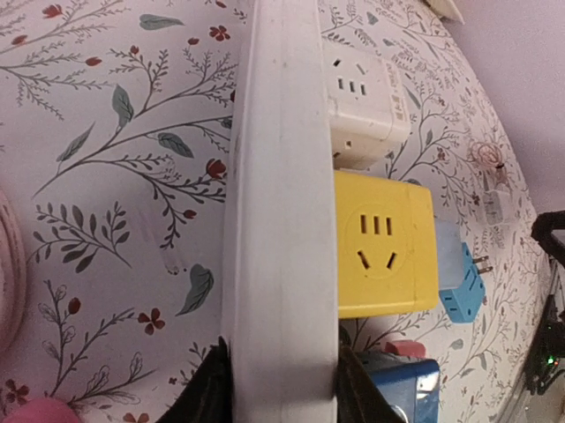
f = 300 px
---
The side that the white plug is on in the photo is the right.
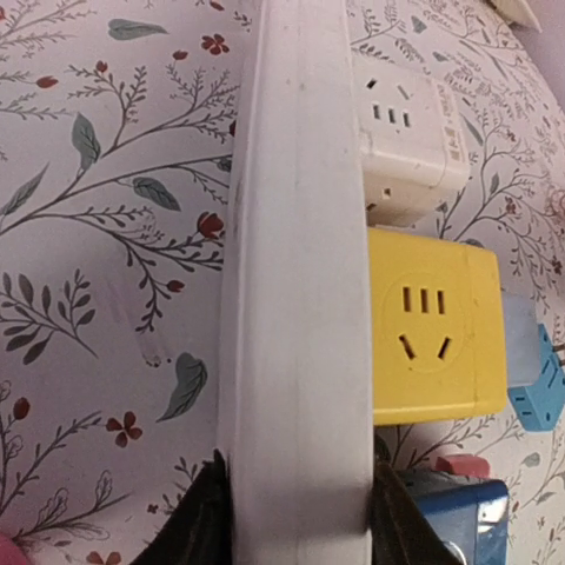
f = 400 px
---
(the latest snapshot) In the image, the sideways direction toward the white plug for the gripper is right.
